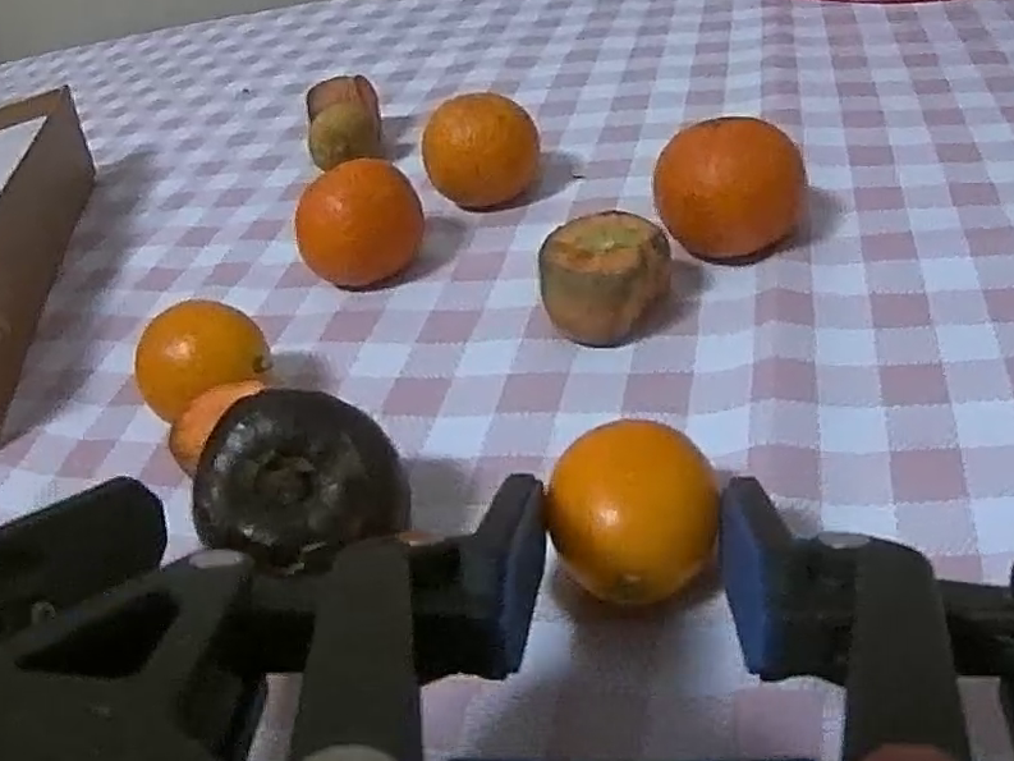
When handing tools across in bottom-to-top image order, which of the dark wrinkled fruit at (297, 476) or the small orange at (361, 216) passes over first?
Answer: the dark wrinkled fruit
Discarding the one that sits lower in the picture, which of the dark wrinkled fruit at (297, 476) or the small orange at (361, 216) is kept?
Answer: the small orange
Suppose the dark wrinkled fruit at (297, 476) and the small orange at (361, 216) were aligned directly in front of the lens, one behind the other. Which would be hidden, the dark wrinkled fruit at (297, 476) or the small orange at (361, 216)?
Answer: the small orange
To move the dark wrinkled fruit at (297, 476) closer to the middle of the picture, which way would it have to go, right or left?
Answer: right
